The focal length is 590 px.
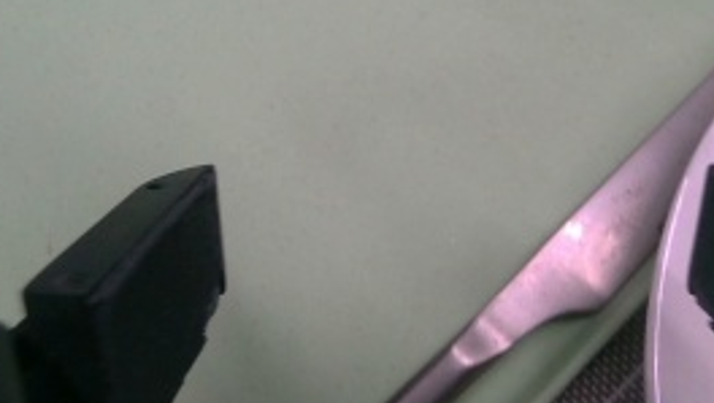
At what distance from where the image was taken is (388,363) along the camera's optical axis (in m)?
0.156

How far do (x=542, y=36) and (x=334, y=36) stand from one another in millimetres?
64

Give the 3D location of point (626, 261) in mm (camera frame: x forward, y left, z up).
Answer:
(148, -69, -15)

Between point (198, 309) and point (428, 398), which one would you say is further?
point (428, 398)

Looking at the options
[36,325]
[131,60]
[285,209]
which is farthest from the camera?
[131,60]

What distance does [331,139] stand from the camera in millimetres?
173

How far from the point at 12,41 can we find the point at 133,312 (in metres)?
0.171

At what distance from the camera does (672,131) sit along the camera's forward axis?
0.502 ft

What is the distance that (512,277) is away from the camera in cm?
15.4

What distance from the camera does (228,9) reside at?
0.191 metres

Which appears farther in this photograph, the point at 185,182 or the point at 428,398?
the point at 428,398

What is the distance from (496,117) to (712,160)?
0.197 ft

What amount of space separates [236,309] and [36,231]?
6.8 centimetres

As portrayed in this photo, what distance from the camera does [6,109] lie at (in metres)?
0.196

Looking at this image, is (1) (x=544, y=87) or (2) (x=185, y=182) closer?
(2) (x=185, y=182)

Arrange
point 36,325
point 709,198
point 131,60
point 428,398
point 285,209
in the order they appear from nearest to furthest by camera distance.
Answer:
point 36,325
point 709,198
point 428,398
point 285,209
point 131,60

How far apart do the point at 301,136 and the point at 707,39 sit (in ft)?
0.399

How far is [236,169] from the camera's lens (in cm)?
17.7

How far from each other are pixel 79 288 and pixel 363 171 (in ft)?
0.358

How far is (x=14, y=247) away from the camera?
183 mm

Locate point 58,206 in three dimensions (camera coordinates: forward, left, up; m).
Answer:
(0.184, 0.089, -0.001)

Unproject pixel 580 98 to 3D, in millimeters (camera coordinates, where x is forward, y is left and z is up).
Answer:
(163, -64, 29)

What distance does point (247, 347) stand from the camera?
0.536ft
